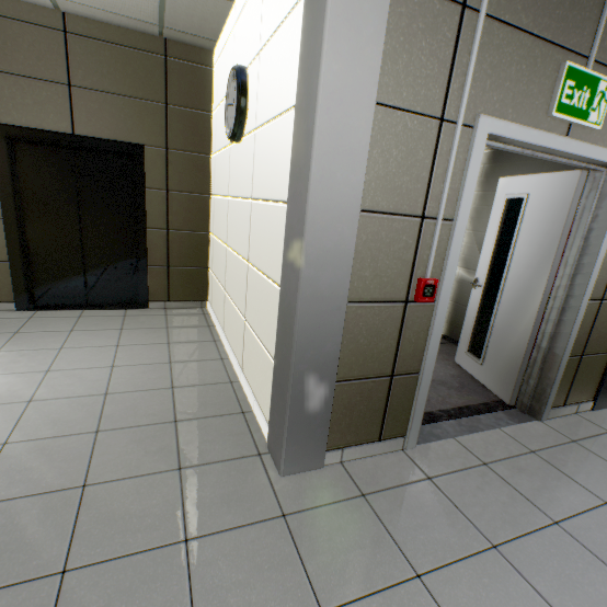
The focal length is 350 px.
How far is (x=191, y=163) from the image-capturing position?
183 inches

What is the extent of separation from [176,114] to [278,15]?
9.05ft

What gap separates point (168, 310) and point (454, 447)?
3971mm

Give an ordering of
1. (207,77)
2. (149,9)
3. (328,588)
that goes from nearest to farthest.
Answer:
(328,588), (149,9), (207,77)

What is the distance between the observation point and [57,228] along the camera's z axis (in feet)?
14.4

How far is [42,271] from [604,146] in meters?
5.76

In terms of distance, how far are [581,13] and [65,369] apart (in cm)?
444

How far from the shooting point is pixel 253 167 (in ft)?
8.98

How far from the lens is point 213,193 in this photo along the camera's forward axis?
15.3 ft

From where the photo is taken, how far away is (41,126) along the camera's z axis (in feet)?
13.1

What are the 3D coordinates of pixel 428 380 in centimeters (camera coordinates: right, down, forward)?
(86, 53, 238)

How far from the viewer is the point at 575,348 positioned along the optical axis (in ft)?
9.78

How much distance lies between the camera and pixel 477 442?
2680 millimetres

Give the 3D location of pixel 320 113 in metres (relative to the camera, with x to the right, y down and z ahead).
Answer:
(0.08, -0.86, 1.61)

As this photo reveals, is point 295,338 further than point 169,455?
No

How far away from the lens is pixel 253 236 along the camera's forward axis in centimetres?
276

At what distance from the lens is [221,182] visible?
13.3 ft

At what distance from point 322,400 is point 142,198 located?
12.4 feet

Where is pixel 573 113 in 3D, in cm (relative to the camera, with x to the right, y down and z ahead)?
(165, -116, 217)

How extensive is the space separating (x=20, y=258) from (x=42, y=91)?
187cm

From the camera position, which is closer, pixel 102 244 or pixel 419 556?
pixel 419 556

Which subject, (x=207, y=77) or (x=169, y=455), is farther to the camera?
(x=207, y=77)

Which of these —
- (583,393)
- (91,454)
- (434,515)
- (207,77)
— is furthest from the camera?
(207,77)
